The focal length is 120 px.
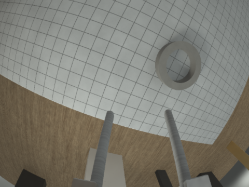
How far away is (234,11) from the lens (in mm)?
203

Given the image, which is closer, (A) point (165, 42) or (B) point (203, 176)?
(B) point (203, 176)

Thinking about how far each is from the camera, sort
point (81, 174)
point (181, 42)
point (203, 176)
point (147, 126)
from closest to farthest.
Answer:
point (203, 176) → point (181, 42) → point (147, 126) → point (81, 174)

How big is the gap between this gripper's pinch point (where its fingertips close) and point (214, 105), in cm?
30.4

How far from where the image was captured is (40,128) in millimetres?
1282

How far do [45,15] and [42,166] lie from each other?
7.719 feet

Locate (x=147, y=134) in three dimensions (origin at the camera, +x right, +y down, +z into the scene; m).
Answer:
(0.276, 0.510, 1.410)

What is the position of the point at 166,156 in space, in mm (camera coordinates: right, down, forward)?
(621, 971, 1594)

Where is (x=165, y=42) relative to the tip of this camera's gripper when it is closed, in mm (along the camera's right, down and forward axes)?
(69, -137, 86)

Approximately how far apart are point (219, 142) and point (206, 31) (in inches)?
96.46

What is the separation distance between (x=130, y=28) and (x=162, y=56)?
88mm

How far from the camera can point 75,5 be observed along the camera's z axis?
0.197 metres

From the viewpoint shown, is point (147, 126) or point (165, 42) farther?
point (147, 126)

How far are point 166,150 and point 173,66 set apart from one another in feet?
5.398

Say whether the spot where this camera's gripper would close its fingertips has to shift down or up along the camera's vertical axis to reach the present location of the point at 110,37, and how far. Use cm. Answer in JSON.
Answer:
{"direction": "up", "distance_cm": 13.9}

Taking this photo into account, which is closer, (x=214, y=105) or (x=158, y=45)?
(x=158, y=45)

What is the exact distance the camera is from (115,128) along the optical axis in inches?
52.86

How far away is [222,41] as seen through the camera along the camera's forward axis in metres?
0.238

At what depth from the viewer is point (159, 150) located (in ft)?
5.019

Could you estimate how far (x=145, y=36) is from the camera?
9.09 inches

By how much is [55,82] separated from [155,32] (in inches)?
9.76

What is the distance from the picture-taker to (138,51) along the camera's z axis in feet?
0.790

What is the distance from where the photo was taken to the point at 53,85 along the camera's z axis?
0.250 m

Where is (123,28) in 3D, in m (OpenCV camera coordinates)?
(-0.006, -0.132, 0.223)

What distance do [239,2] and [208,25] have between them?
0.223 m

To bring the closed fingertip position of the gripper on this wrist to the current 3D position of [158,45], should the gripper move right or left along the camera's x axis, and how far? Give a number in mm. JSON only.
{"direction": "right", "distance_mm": 52}

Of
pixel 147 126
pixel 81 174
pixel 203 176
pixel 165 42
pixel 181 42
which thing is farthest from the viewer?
pixel 81 174
